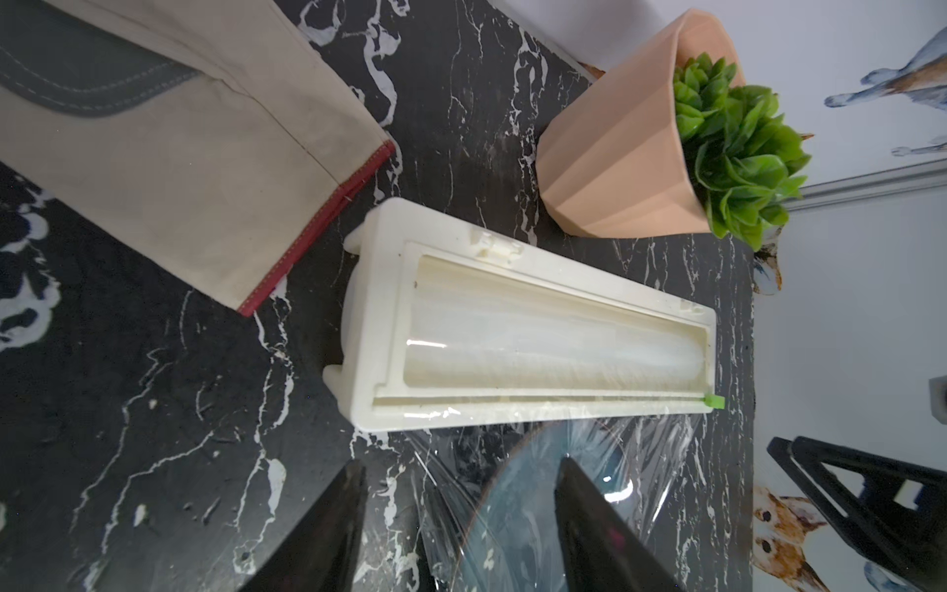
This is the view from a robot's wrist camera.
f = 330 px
**How far do the fingertips need to slide left or right to match up with the wrap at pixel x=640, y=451 (centimeters)?**
20.1 cm right

**How far do the fingertips need to slide left or right to match up with the glove (centimeters)?**
13.3 cm left

**After a 11 cm push forward along its pointing axis, is the end effector still shy of the wrap?**
Yes

